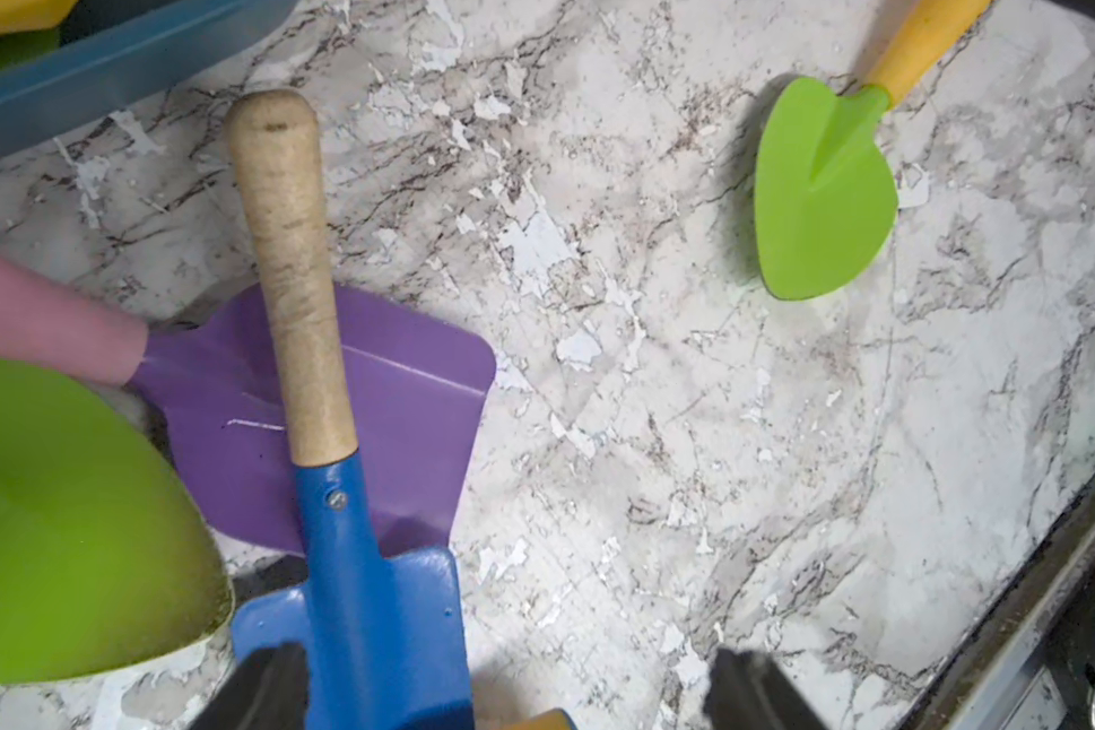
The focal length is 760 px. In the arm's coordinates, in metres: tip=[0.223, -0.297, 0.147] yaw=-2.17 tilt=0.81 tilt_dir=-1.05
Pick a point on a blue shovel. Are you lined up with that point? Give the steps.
Blue shovel: pixel (371, 613)
Where the gripper would land if lowered vertically: (318, 565)
Offset right in the picture ≈ 0.016 m
Offset up in the picture ≈ -0.012 m
Picture right, in the arm's axes = (cos(yaw), sin(yaw)) = (cos(-2.17), sin(-2.17)) = (-0.564, -0.826)
Picture up, in the arm's axes = (-sin(yaw), cos(yaw)) = (0.826, -0.564)
Move = offset right * picture right + offset up * picture up = 0.016 * (-0.564, -0.826) + (-0.012) * (0.826, -0.564) = (-0.019, -0.006) m
New position = tip + move = (0.223, -0.297) + (-0.019, -0.006) = (0.204, -0.303) m
Distance to move = sqrt((-0.019)^2 + (-0.006)^2) = 0.01992 m
Lined up (within 0.02 m)? 0.01992 < 0.02, so yes
